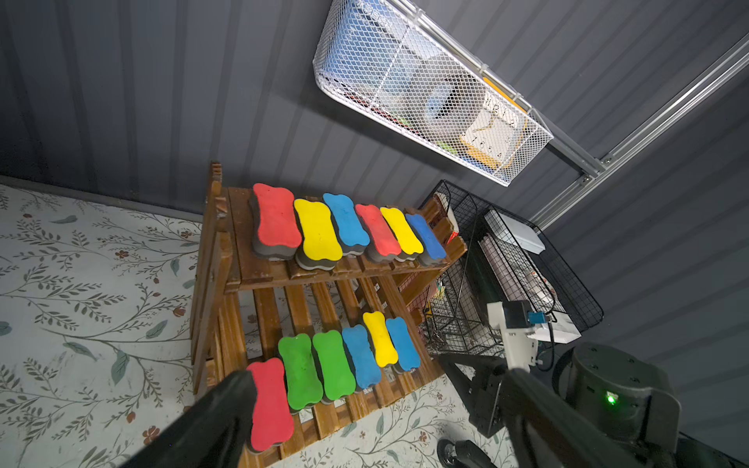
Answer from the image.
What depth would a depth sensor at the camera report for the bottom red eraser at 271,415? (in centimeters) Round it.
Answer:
The picture puts the bottom red eraser at 271,415 at a depth of 22 centimeters.
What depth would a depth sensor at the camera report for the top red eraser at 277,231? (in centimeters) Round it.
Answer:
The picture puts the top red eraser at 277,231 at a depth of 23 centimeters.
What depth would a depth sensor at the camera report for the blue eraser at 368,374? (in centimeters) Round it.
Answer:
The picture puts the blue eraser at 368,374 at a depth of 29 centimeters.
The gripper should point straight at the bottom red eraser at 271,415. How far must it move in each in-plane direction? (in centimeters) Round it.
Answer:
The horizontal and vertical correction to target the bottom red eraser at 271,415 is 9 centimeters left and 14 centimeters down.
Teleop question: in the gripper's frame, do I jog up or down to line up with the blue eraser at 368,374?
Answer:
For pointing at the blue eraser at 368,374, the required vertical shift in the end effector's frame is down.
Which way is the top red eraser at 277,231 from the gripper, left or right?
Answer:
Relative to the end effector, the top red eraser at 277,231 falls on the left.
